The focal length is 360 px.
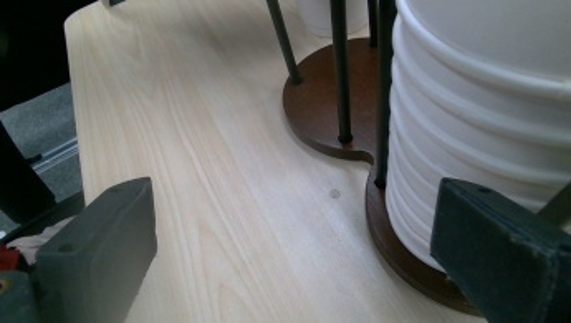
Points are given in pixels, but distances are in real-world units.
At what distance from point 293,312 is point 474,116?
12.8 cm

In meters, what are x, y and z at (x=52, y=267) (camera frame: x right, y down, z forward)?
(-0.040, 0.018, 0.059)

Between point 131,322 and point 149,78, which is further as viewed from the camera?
point 149,78

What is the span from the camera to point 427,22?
9.2 cm

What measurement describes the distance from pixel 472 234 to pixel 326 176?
5.54 inches

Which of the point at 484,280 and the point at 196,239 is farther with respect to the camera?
the point at 196,239

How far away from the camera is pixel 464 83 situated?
0.089 metres

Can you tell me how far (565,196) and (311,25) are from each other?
254 millimetres

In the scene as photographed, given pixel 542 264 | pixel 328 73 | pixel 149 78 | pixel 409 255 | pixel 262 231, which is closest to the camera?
pixel 542 264

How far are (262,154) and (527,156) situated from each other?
0.167 metres

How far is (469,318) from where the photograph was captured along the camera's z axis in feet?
0.531

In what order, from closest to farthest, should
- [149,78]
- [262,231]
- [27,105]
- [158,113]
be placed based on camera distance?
[262,231], [158,113], [149,78], [27,105]

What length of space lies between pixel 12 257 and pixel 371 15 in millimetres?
359

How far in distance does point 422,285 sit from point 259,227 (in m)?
0.091

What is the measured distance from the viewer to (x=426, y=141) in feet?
0.377

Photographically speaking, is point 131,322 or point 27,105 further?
point 27,105

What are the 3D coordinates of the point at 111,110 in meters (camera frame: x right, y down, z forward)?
(-0.152, -0.045, 0.305)

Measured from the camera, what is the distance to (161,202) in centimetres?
23.3

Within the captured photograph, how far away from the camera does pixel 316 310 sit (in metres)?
0.175

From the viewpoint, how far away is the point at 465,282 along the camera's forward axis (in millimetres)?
85

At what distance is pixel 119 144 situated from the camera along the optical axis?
27.5 cm

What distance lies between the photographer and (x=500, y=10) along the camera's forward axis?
0.244 feet

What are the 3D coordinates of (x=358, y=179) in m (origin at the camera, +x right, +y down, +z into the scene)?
(0.042, 0.011, 0.215)
